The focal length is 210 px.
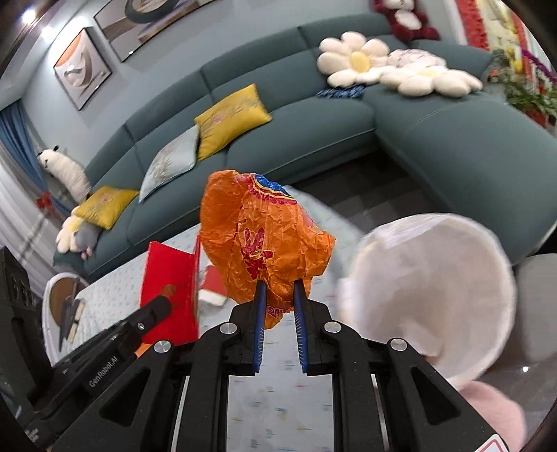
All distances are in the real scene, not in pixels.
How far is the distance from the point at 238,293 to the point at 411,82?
973 millimetres

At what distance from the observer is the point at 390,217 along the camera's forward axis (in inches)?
33.77

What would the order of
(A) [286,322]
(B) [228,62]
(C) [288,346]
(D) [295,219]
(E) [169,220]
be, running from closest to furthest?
(D) [295,219] < (C) [288,346] < (A) [286,322] < (E) [169,220] < (B) [228,62]

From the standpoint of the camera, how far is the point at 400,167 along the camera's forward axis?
99.1 centimetres

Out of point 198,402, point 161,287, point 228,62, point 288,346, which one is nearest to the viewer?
point 198,402

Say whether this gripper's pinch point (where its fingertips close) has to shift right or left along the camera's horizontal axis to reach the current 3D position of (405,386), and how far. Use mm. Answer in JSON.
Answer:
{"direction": "right", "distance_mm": 36}

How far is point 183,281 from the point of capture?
0.535 ft

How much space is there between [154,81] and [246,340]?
71.65 inches

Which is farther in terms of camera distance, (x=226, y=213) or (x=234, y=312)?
(x=226, y=213)

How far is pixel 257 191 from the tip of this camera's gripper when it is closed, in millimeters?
65

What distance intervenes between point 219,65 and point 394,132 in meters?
1.167

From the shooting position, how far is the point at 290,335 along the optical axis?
28.2 cm

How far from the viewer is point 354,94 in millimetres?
849

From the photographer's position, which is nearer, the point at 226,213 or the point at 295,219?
the point at 295,219

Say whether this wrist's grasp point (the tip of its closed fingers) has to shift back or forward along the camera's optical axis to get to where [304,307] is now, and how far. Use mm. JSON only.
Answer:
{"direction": "back", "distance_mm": 39}

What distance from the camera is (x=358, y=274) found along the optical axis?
0.907 feet

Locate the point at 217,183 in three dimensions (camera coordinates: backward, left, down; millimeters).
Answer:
(-163, 49, -40)

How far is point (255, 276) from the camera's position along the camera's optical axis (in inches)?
4.70

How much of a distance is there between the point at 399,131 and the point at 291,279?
2.471 feet

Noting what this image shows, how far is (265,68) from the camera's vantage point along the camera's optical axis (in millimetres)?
1075

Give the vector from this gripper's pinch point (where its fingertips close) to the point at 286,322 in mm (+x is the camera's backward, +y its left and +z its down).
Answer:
(-168, -9, 93)

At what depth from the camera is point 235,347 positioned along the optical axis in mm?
70

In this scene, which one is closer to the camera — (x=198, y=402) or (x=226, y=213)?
(x=198, y=402)

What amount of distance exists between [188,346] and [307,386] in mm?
226

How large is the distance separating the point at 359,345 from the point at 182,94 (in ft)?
5.303

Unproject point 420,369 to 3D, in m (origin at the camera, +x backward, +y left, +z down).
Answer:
(-0.049, -0.046, 0.044)

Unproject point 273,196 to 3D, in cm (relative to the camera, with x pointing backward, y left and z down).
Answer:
(-12.4, 0.4, -2.2)
